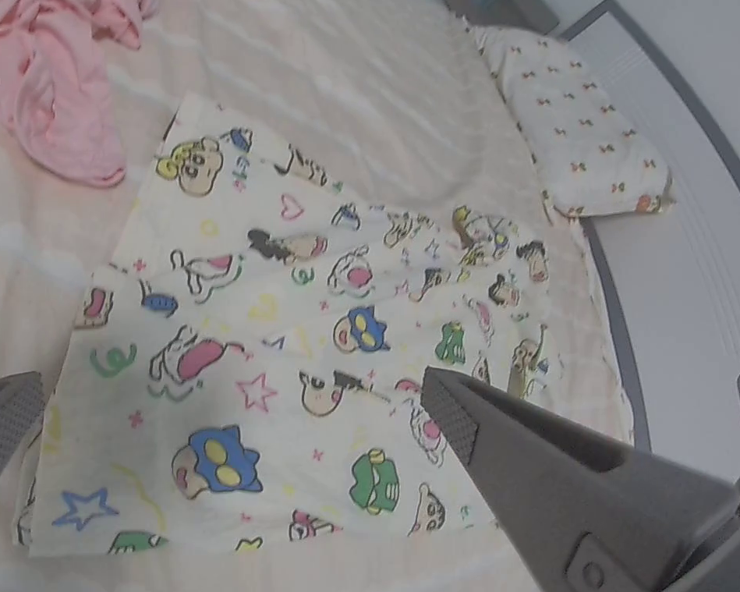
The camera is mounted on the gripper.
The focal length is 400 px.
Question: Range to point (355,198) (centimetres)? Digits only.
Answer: 35.2

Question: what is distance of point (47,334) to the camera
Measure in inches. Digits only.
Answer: 6.3

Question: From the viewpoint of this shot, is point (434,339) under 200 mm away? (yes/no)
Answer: No.

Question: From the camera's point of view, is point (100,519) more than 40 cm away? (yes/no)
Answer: No.

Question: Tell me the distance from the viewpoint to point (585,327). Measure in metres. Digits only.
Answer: 0.830

